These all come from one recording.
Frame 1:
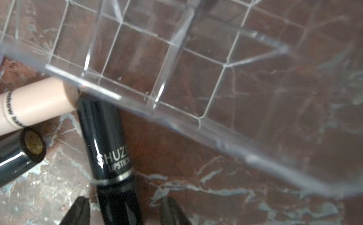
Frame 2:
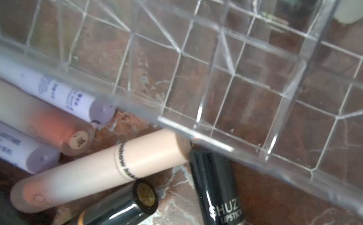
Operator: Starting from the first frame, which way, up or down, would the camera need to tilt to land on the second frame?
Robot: up
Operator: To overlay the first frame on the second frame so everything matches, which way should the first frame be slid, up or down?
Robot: down
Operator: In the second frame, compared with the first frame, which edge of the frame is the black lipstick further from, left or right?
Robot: left
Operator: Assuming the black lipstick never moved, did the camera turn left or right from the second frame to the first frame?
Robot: right
